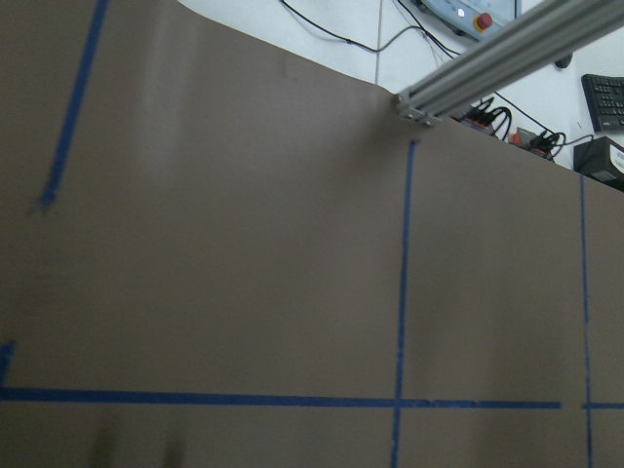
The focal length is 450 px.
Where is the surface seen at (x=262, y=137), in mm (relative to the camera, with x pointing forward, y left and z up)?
(503, 55, 110)

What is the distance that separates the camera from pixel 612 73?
116.0cm

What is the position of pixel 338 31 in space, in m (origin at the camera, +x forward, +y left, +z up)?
(0.720, -0.042, 0.326)

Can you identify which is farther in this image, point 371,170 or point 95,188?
point 371,170

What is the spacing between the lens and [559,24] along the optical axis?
16.79 inches

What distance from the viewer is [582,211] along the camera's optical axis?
797mm

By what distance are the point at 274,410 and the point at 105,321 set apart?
0.185 m

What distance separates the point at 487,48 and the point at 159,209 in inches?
14.88

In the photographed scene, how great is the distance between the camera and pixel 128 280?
16.13 inches

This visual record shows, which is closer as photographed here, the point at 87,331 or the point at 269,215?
the point at 87,331

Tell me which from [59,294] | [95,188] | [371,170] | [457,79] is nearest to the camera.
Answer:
[59,294]

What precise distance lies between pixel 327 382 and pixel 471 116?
541 mm

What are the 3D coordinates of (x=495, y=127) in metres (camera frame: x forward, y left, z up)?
(0.863, -0.349, 0.209)

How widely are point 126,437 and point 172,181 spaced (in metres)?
0.234

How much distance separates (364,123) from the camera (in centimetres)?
58.0

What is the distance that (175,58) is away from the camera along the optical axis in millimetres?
468

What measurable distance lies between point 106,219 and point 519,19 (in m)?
0.442

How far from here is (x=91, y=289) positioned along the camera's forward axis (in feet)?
1.292

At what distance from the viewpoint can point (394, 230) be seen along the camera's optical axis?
22.65 inches

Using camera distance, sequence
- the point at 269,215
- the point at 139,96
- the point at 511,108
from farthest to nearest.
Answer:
1. the point at 511,108
2. the point at 269,215
3. the point at 139,96

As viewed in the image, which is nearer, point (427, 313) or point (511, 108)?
point (427, 313)

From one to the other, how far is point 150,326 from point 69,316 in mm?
67

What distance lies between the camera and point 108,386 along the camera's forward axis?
38.7 cm
